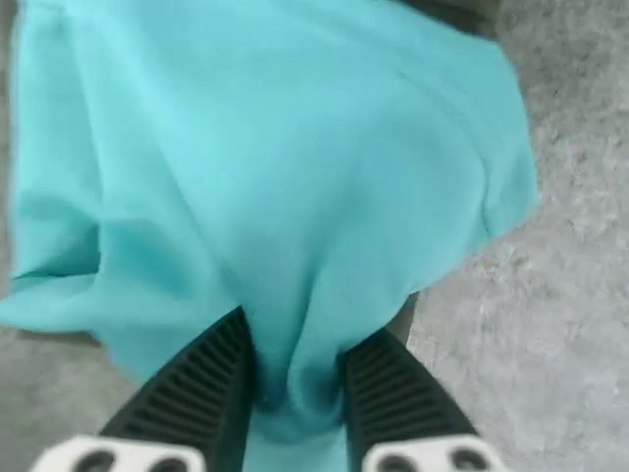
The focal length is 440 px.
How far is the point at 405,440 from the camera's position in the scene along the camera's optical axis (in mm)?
80

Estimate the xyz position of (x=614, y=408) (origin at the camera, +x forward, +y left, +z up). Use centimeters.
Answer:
(23.2, -15.3, -9.0)

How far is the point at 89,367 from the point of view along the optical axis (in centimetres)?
20.3

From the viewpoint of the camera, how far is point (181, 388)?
91 millimetres

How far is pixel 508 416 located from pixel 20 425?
0.24 m

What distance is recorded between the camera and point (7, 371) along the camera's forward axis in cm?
20.0

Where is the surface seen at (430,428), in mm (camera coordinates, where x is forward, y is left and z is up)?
(83, -20, -36)

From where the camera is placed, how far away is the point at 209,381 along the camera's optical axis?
93mm

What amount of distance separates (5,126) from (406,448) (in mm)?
178

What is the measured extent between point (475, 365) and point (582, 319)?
2.16 inches

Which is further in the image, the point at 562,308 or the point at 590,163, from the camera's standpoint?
the point at 562,308

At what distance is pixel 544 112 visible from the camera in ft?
0.58

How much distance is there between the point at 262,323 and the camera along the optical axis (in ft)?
0.41

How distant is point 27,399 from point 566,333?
0.26 metres

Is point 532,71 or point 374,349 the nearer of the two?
point 374,349

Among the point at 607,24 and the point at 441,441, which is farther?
the point at 607,24

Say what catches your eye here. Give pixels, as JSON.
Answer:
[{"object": "teal shirt", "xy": [276, 177]}]

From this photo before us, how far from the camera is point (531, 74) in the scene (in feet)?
0.57
